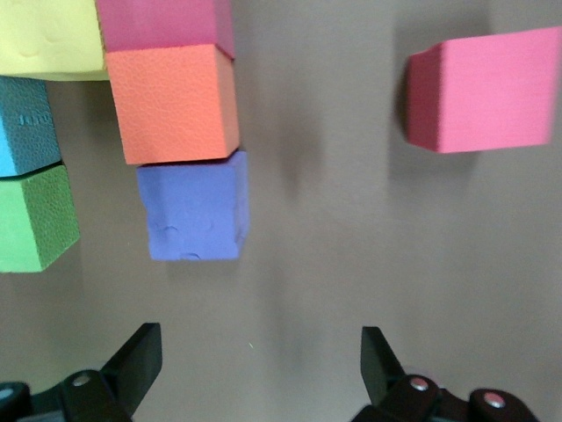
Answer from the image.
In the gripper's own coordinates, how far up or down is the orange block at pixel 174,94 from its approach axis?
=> Move the gripper 0.125 m up.
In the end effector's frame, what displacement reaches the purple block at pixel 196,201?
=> Go 0.040 m left, 0.067 m up and 0.037 m forward.
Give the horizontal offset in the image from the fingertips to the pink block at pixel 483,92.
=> Probably 0.117 m right.
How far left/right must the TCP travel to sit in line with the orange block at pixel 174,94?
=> Probably 0.049 m left.
